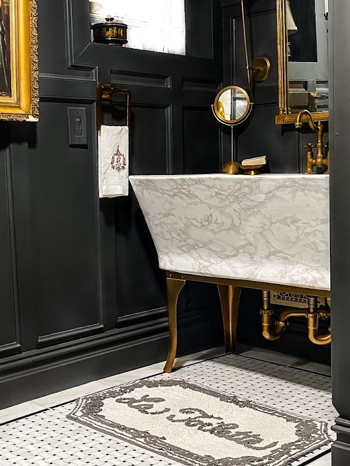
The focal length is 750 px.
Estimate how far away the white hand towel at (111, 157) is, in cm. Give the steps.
Endpoints: (112, 125), (112, 198)
Physical size ≈ 35.4 cm
Size in the image = 198 − 125 = 73 px
Depth = focal length × physical size ÷ size in the image = 750 × 35.4 ÷ 73 = 363.7 cm
